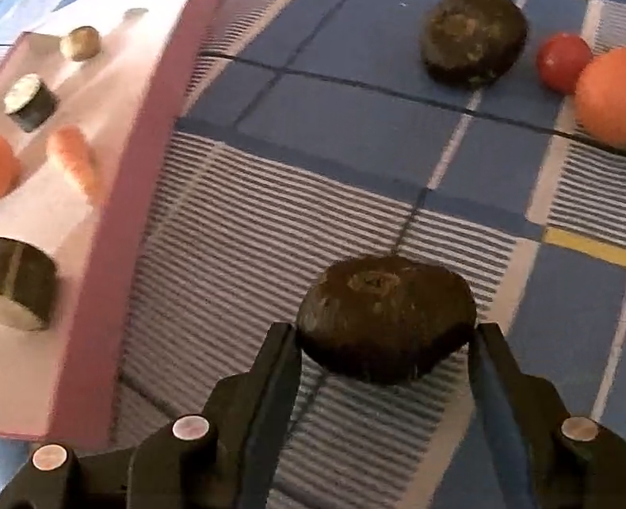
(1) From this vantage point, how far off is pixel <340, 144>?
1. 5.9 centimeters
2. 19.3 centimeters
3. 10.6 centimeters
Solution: 2
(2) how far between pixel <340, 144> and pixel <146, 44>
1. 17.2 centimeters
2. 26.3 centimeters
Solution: 1
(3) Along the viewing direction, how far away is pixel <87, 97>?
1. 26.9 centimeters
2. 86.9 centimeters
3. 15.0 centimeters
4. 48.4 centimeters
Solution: 1
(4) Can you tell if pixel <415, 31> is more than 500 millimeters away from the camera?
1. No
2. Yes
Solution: 1
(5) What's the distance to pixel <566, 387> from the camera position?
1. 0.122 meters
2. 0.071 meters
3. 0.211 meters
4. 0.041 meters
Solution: 1
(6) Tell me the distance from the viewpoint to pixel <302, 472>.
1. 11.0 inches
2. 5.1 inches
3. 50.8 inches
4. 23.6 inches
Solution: 2
